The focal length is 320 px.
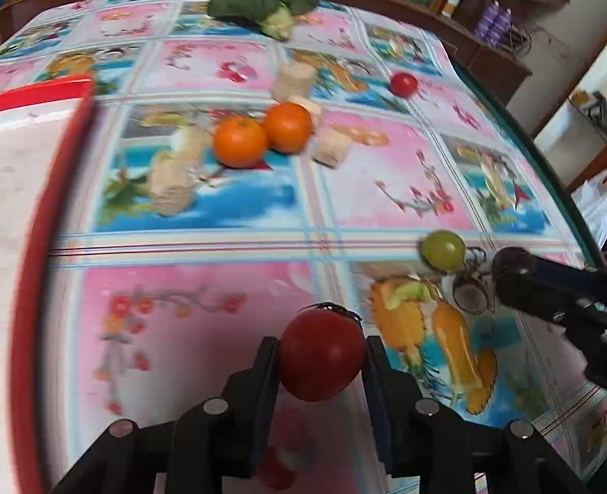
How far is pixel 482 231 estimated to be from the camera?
0.227 meters

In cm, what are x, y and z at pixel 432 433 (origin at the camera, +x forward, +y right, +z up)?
(6.4, 3.1, -4.5)

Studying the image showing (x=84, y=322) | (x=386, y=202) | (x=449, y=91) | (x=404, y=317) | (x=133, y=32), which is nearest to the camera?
(x=84, y=322)

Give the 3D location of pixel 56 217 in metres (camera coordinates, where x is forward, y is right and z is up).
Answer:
(0.146, -0.146, 0.019)

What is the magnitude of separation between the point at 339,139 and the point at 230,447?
0.616 ft

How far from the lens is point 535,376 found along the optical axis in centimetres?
16.0

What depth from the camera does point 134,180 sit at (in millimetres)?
173

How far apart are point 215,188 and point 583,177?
131.9 centimetres

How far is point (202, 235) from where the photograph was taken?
6.47 inches

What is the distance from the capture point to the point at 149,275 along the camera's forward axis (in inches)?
5.68

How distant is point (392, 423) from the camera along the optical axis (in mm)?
73

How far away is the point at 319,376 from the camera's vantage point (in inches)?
3.92

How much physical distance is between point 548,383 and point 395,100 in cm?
30.4

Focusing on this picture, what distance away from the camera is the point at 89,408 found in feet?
0.336

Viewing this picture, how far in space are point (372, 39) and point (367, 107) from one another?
24.1 centimetres

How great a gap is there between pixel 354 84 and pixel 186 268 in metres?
0.265

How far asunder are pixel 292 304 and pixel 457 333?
0.099 meters

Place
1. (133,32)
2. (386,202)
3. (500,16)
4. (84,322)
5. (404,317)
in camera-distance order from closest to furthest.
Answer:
1. (84,322)
2. (404,317)
3. (386,202)
4. (133,32)
5. (500,16)

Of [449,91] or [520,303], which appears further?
[449,91]

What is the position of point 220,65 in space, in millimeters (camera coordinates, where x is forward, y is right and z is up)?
(268, -82, 176)

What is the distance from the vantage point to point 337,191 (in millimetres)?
207

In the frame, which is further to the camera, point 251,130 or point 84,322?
point 251,130

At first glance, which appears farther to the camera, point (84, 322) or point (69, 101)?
point (69, 101)
